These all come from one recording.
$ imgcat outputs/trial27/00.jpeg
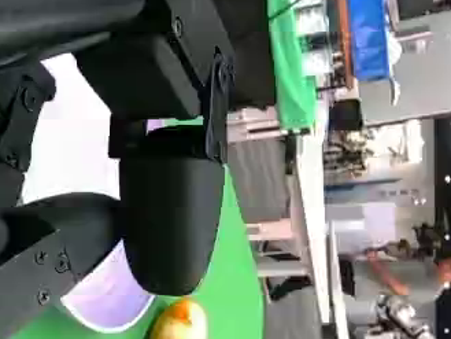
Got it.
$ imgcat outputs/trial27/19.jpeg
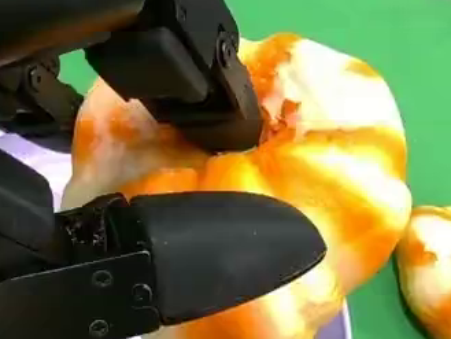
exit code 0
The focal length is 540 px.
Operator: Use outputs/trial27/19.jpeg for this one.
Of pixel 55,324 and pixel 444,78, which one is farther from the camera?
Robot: Pixel 444,78
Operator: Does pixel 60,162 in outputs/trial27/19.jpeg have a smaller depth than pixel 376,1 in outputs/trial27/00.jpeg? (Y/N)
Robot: Y
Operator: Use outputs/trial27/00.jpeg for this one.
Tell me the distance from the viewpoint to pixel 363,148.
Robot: 524.5cm
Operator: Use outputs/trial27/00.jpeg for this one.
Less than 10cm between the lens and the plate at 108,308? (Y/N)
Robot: N
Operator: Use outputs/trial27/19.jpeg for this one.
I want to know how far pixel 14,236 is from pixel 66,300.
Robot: 1.4cm
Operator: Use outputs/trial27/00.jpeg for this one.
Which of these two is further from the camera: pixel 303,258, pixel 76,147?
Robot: Pixel 303,258
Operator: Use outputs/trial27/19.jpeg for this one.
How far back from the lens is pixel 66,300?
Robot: 8.8cm
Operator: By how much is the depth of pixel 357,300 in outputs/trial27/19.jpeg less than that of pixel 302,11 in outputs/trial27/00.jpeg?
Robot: 79.8cm
